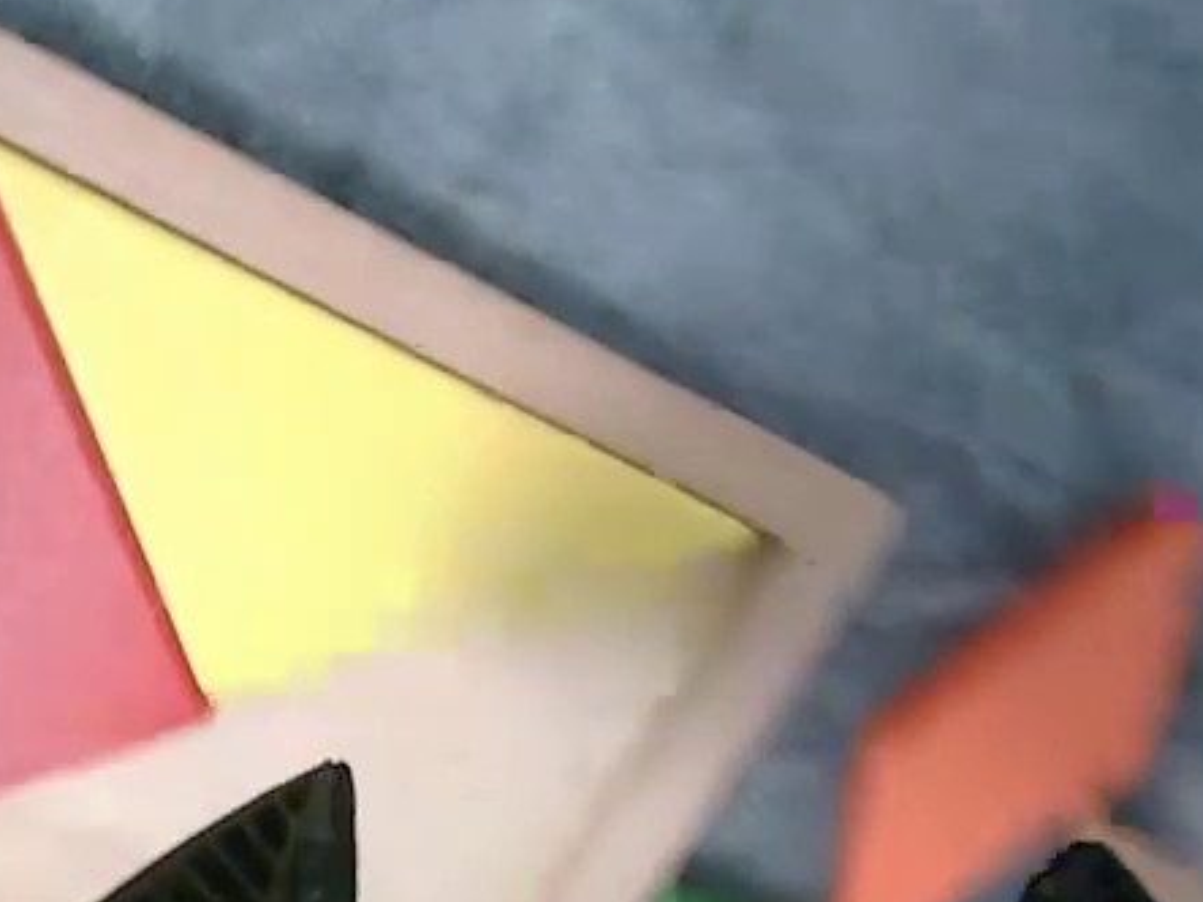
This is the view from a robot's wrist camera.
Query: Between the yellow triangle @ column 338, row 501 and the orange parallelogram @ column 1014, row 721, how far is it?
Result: 8.9 cm
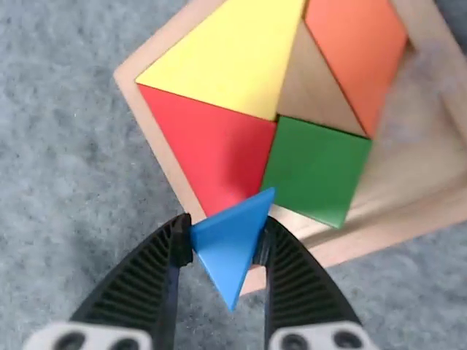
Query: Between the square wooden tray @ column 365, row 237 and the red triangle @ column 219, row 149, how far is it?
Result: 6.8 cm
